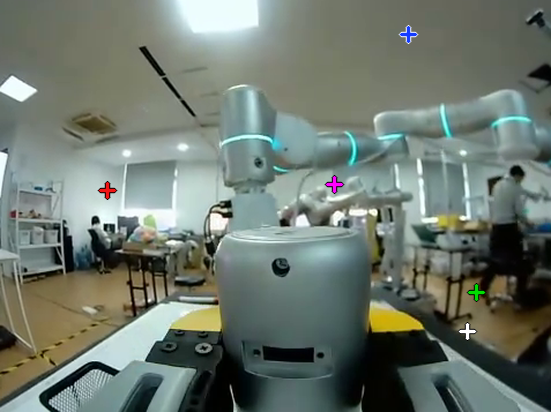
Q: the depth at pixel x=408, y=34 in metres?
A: Approximately 1.60 m
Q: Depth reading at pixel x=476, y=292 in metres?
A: Approximately 2.13 m
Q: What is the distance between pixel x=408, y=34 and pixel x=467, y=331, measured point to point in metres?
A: Approximately 2.70 m
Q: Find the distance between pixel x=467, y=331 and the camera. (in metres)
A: Approximately 1.36 m
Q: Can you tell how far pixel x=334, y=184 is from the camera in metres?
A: Approximately 5.01 m
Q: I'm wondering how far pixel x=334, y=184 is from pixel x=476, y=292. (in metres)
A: Approximately 3.49 m
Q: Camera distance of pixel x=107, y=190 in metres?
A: Approximately 4.66 m
